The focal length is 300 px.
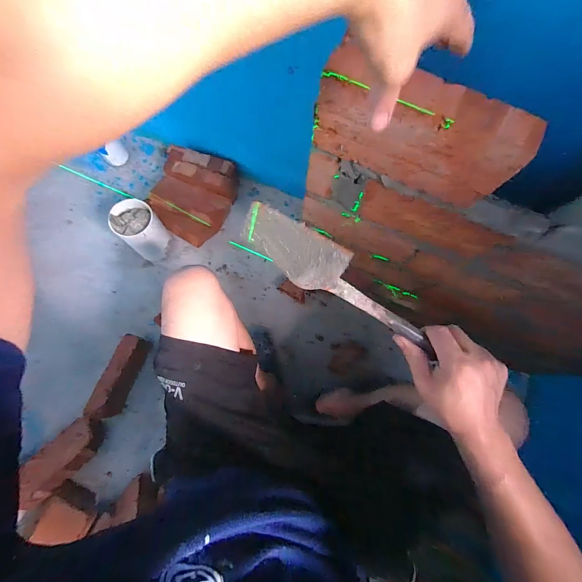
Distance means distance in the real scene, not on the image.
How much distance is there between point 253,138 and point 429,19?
2.545ft

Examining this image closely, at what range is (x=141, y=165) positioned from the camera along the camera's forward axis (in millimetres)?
1038

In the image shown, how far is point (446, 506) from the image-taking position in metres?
0.486

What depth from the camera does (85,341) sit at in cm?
91.2

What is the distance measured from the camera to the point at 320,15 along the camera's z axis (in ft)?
0.574

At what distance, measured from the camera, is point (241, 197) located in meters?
1.008

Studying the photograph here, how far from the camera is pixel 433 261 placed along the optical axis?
1.787ft

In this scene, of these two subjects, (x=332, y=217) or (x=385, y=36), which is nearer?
(x=385, y=36)

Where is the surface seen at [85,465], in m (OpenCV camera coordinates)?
(-0.533, 0.451, 0.772)

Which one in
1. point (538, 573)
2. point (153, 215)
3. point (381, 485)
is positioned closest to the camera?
point (538, 573)

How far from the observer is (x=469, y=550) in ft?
1.472

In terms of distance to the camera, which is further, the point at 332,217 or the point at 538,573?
the point at 332,217

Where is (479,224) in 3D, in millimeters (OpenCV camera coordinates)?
(258, -91, 408)

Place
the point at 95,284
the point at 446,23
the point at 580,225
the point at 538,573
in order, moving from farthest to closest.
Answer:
the point at 95,284 > the point at 580,225 > the point at 538,573 > the point at 446,23

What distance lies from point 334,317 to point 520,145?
0.733 meters

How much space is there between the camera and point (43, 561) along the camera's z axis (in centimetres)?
18.6

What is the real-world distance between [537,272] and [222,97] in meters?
0.853

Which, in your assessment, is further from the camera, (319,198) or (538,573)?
(319,198)

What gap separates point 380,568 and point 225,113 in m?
1.085

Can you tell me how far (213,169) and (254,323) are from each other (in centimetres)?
49.9

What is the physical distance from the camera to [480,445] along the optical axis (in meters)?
0.319

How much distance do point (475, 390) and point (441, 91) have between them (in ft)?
1.013

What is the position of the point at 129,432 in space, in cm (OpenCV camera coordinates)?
(-46.2, 40.3, 85.1)
